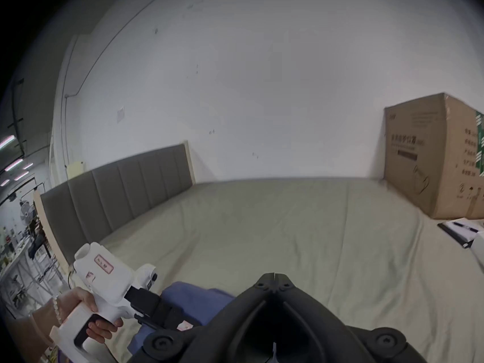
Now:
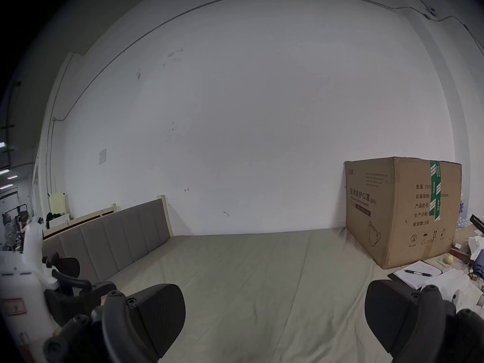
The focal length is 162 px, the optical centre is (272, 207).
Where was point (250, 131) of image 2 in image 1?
[283, 70]
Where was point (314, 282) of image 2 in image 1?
[363, 220]
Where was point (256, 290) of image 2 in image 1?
[295, 226]
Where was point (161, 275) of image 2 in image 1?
[179, 215]
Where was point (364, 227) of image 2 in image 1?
[409, 174]
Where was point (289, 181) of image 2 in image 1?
[326, 122]
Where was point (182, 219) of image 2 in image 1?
[206, 164]
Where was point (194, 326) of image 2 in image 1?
[215, 266]
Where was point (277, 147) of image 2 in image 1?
[313, 86]
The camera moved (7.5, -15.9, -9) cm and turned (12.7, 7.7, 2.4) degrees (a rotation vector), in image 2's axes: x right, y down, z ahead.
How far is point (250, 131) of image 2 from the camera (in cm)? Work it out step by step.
Match in image 1: (283, 70)
Lens distortion: too large to triangulate
Depth by eye ≈ 109.4 cm
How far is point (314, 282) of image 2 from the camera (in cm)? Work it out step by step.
Match in image 1: (363, 220)
Lens distortion: too large to triangulate
Depth by eye ≈ 60.6 cm
